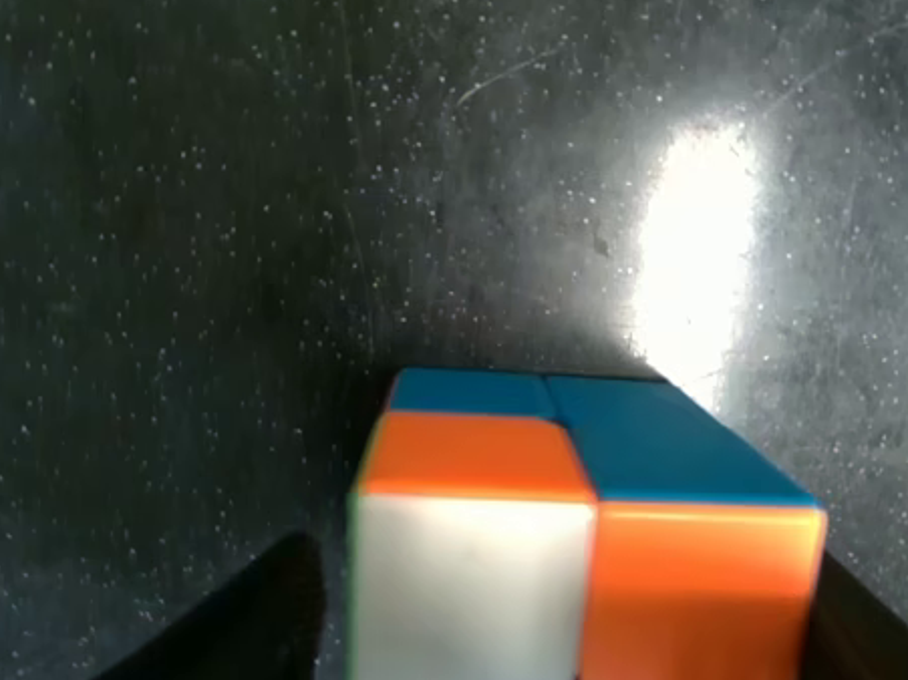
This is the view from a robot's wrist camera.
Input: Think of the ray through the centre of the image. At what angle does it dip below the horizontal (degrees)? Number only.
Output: 79
